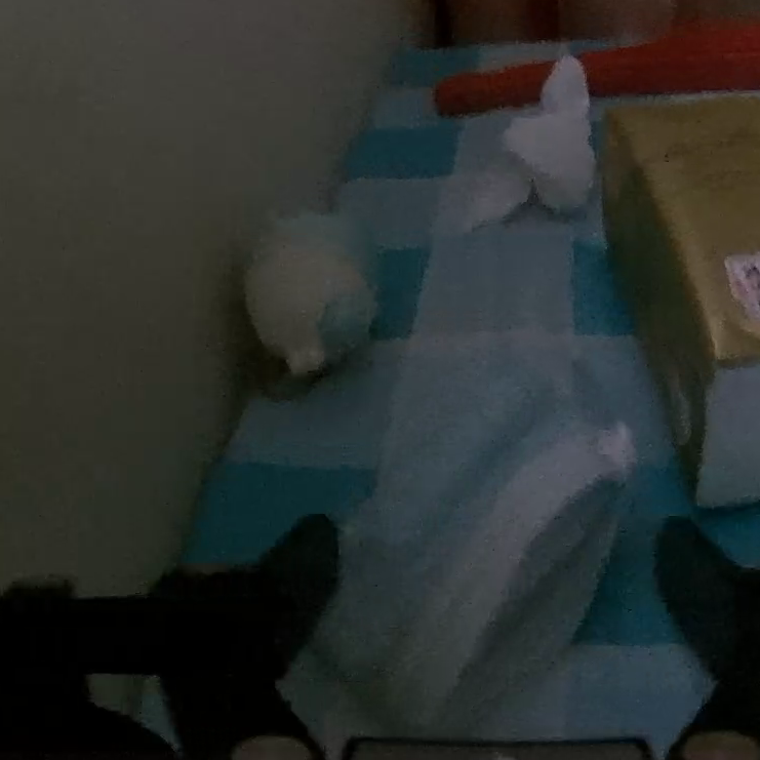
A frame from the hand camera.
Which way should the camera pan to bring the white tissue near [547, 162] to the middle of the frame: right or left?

right

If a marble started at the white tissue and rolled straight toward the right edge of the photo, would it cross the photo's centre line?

no

